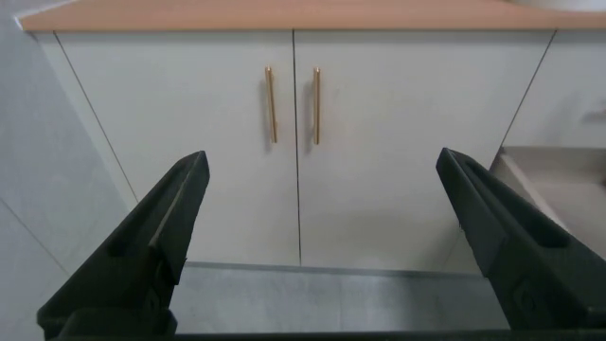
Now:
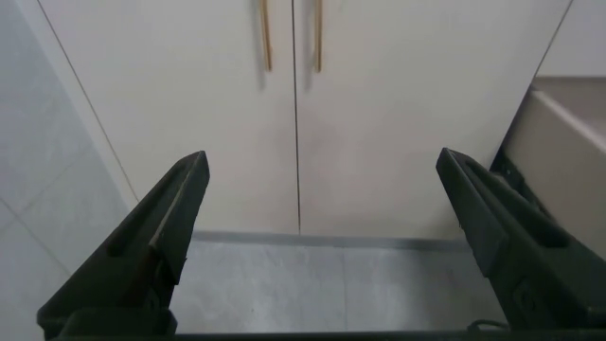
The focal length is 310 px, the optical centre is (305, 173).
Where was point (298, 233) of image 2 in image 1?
[299, 264]
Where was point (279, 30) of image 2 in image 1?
[283, 110]
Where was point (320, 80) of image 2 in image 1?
[319, 150]
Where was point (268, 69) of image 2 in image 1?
[274, 141]
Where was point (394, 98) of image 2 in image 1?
[382, 160]
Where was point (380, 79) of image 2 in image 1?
[370, 146]
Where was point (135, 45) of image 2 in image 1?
[159, 119]
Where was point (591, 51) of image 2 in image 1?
[548, 127]
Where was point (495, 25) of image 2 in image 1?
[467, 107]
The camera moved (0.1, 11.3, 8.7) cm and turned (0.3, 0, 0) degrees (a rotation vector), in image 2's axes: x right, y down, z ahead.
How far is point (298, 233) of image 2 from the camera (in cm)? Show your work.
In image 1: (299, 264)
Lens distortion: small
Without the rotation = (299, 264) rotated by (-0.3, 0, 0) degrees = (299, 266)
Disparity in y = 266 − 233 = 33 px
Pixels from centre = 266 − 173 = 93 px
Depth = (focal length × move down − pixels from centre × move ahead) / disparity = (310 × 11.3 − 93 × 8.7) / 33 = (3503 − 809.1) / 33 = 2693.9 / 33 = 81.6 cm
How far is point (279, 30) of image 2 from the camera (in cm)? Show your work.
In image 1: (283, 110)
Lens distortion: small
Without the rotation = (283, 110) rotated by (-0.3, 0, 0) degrees = (283, 112)
Disparity in y = 112 − 30 = 82 px
Pixels from centre = 112 − 173 = -61 px
Depth = (focal length × move down − pixels from centre × move ahead) / disparity = (310 × 11.3 − (-61) × 8.7) / 82 = (3503 − (-530.7)) / 82 = 4033.7 / 82 = 49.2 cm
